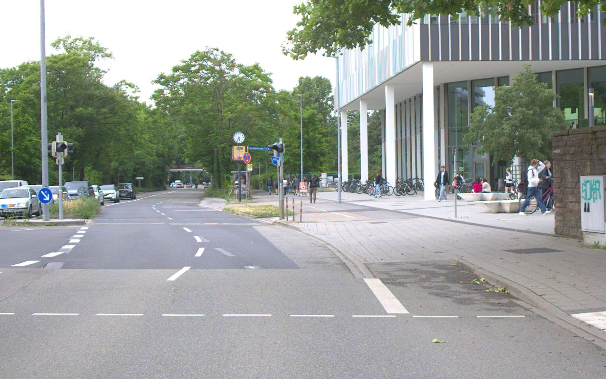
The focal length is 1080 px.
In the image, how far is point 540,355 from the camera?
31.0ft

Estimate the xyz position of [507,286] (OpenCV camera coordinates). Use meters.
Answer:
(2.97, 1.45, 15.60)

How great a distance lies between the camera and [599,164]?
865 inches

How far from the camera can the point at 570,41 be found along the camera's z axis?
209ft

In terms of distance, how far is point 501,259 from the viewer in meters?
19.3

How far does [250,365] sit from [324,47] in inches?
441

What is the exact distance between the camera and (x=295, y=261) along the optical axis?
20.6 metres

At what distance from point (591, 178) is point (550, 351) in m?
12.1

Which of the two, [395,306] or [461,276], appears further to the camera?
[461,276]

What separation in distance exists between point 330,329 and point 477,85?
6655 cm

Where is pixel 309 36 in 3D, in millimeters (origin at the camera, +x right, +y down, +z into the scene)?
(150, -2655, 19427)

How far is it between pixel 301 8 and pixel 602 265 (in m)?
8.62

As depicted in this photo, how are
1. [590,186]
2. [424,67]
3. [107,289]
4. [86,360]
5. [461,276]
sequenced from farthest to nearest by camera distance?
1. [424,67]
2. [590,186]
3. [461,276]
4. [107,289]
5. [86,360]

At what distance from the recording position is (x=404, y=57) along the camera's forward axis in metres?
70.4

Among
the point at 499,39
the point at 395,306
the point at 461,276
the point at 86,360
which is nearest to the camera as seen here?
the point at 86,360

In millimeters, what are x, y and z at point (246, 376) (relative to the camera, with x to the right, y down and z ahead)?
(-413, 1446, 8247)

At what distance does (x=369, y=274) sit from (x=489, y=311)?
5.05 m

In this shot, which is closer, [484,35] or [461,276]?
[461,276]

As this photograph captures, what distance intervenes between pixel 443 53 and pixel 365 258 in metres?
43.8

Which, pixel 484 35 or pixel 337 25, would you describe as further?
pixel 484 35

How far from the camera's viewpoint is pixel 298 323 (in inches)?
454

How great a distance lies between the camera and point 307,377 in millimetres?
8323

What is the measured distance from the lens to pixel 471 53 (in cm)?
6344
